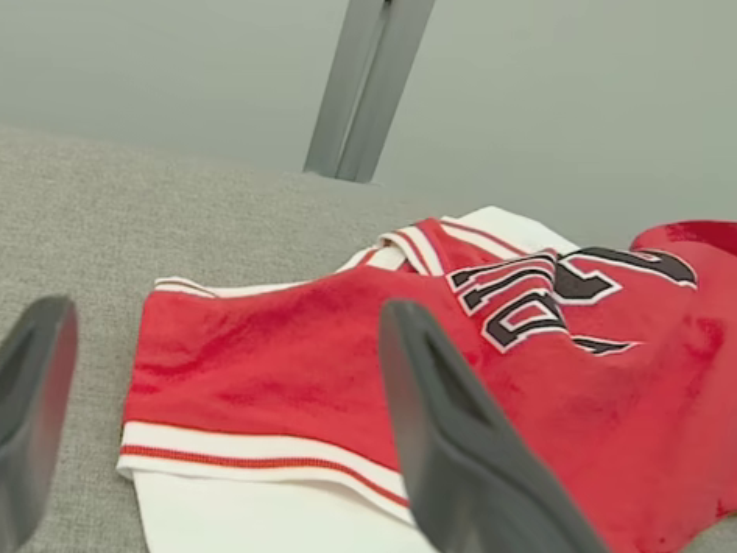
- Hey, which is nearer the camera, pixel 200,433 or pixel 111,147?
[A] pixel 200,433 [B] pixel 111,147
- A
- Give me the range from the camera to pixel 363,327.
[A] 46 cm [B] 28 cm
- B
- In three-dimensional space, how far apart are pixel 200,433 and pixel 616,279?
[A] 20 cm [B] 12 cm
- A
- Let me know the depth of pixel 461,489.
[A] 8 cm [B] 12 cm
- A
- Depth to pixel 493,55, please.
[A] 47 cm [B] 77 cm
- B
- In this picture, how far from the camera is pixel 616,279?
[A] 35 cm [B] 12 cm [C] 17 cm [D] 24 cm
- A
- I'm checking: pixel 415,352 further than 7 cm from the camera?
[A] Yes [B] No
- A
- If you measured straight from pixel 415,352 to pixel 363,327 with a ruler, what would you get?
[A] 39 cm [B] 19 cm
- B
